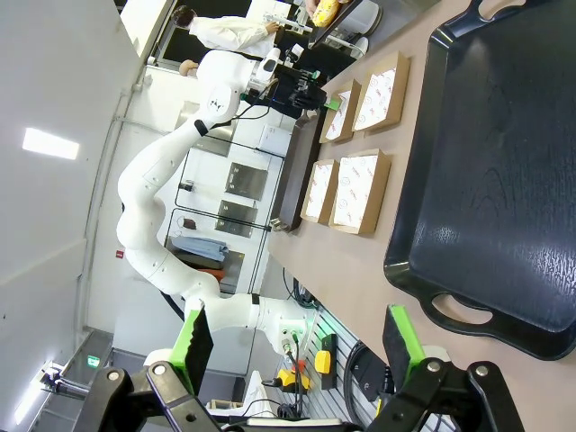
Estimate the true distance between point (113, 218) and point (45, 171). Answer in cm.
162
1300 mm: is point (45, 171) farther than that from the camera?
Yes.
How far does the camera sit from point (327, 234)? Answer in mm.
689
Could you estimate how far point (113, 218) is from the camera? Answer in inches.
147
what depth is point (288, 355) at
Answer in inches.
38
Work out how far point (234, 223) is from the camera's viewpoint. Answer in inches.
166
